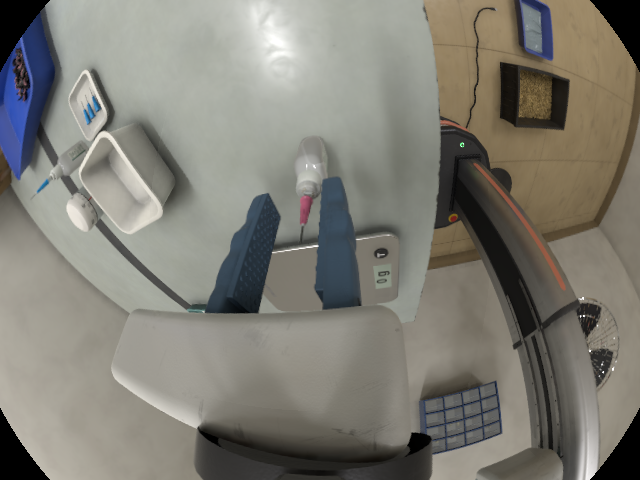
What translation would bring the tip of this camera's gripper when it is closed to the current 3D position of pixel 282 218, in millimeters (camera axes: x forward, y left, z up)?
(115, 47, -4)

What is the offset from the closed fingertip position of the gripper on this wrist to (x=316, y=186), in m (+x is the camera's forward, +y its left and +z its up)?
(0.005, 0.006, 0.006)

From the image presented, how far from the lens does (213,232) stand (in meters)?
0.270

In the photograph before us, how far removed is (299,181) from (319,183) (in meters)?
0.013

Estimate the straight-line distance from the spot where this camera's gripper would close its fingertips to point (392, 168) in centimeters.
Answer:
9.9

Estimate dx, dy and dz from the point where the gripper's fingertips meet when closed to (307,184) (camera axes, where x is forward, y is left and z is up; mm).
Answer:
(2, 12, 6)

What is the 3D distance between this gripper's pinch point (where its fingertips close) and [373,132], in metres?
0.086

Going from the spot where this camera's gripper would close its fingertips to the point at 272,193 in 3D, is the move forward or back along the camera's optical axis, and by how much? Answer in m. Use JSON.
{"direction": "forward", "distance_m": 0.090}

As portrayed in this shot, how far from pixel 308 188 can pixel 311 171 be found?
1.5cm

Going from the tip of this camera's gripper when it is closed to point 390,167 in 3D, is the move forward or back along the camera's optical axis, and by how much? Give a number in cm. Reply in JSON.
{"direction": "forward", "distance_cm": 6.1}

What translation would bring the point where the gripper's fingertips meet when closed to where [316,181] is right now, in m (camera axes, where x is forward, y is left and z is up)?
(0.004, 0.006, 0.009)

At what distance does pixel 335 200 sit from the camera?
0.108 m

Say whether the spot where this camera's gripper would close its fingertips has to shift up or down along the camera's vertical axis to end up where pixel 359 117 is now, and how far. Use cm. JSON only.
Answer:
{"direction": "up", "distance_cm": 7.4}

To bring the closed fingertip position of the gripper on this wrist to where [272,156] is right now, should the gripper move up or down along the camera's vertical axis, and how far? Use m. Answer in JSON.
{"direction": "up", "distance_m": 0.050}

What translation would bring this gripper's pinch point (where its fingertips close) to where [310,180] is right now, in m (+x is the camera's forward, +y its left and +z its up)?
(0.002, 0.010, 0.009)

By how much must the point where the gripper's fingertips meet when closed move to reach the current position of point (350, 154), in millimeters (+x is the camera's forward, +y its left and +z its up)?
(54, -24, 49)

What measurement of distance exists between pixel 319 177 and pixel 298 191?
0.057 feet

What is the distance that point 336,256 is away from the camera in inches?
3.18

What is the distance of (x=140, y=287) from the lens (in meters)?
0.436

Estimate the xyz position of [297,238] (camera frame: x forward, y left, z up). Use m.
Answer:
(0.272, 0.028, 0.002)
